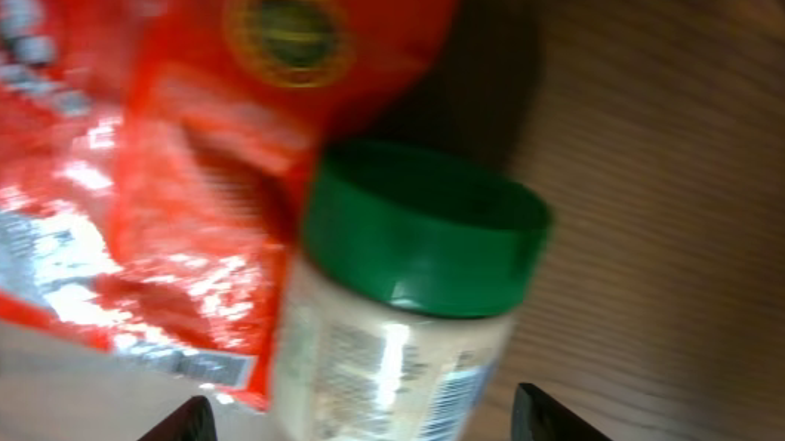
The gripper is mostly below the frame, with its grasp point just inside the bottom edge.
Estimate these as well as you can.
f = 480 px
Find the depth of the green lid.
10.9 cm
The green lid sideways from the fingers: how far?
1.7 cm to the right
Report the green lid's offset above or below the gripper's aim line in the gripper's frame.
3.1 cm up
